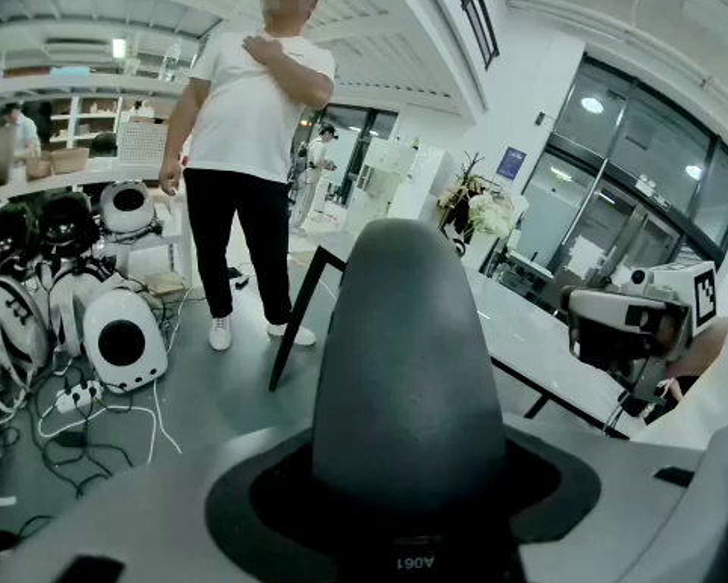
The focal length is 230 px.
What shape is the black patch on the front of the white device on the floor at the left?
Round
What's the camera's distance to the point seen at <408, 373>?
roughly 74 millimetres
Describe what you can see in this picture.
A person in a white top and dark trousers stands in a bright indoor room with cables and white equipment on the floor to the left, a table to the right, and a large dark rounded piece in the foreground.
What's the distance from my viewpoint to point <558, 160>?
roughly 2459 millimetres
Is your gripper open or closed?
It's not clear from this view
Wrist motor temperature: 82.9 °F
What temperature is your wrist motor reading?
My wrist motor is reading 82.9 °F.
